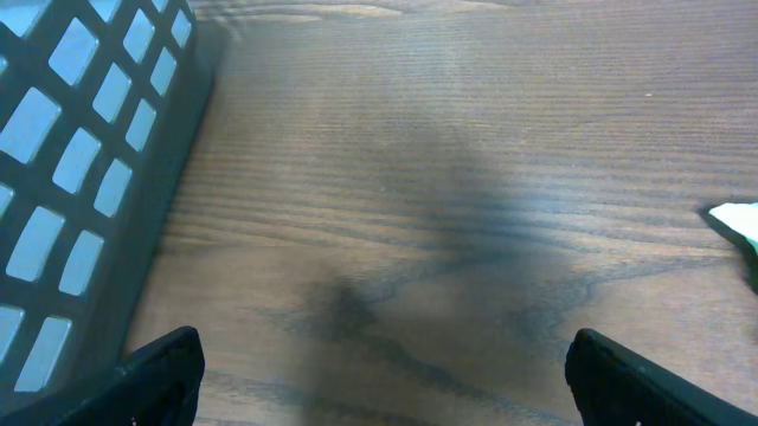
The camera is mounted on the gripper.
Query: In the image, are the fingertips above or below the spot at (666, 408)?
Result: above
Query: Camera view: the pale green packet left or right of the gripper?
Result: right
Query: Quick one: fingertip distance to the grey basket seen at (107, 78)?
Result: 0.163 m
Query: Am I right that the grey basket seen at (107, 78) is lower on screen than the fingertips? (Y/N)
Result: N
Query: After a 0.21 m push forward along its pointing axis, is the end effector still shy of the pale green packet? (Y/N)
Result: N
